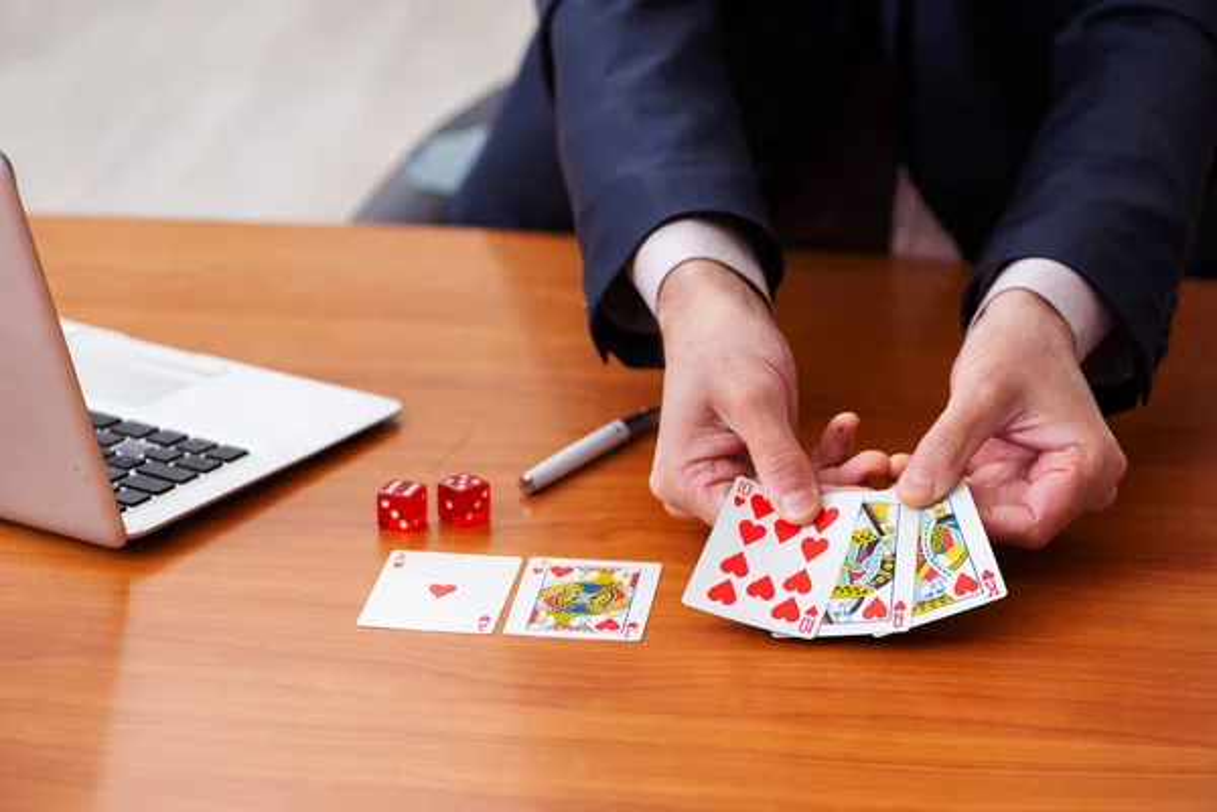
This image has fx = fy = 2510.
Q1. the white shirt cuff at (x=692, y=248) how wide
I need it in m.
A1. 0.07

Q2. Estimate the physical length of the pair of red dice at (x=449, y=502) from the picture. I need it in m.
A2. 0.07

